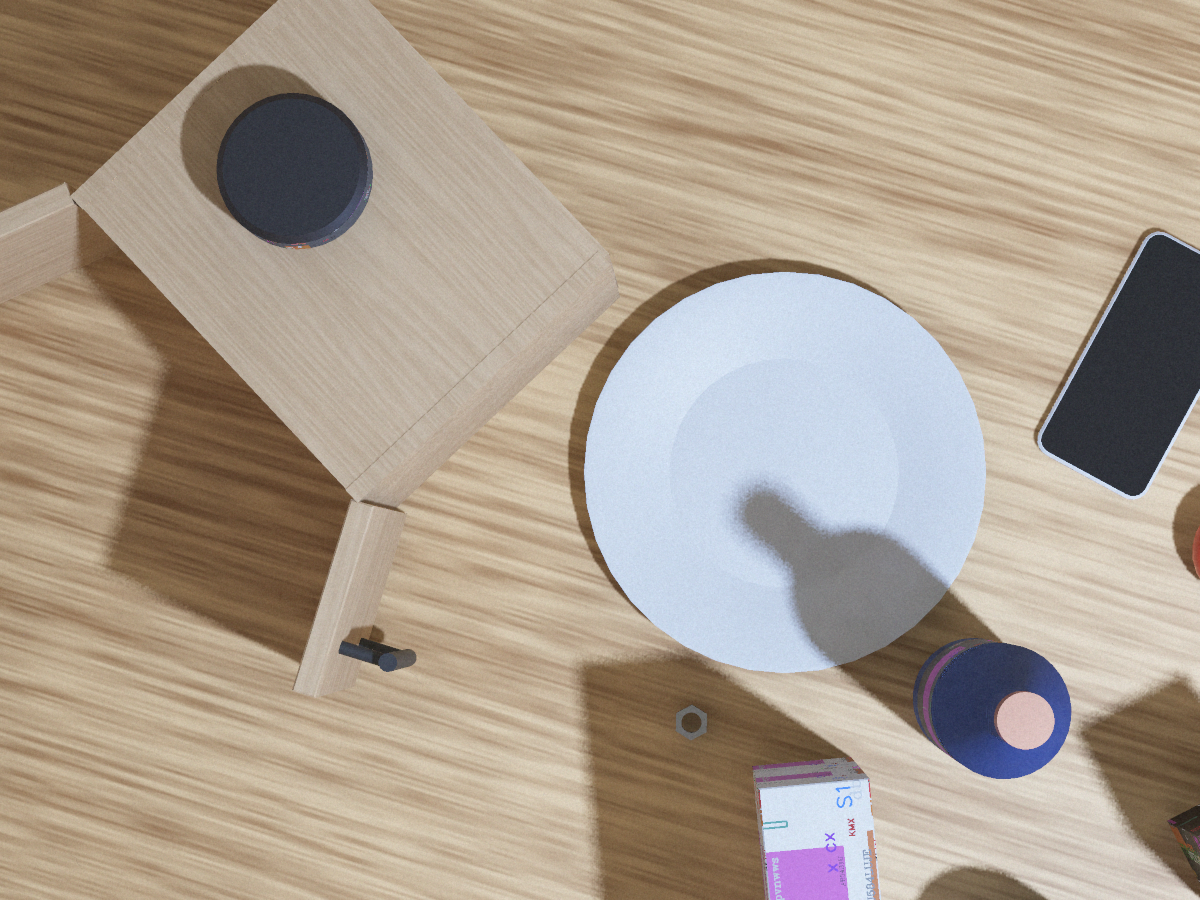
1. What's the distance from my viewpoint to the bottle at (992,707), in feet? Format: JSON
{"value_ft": 5.2}
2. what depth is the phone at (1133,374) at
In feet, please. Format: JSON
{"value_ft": 6.1}
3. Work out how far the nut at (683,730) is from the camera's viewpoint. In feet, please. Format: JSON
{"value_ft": 6.1}
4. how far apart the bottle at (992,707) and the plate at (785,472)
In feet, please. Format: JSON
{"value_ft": 1.0}
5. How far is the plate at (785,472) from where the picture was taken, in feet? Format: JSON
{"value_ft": 6.1}
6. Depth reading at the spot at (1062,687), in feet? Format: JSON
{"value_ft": 5.5}
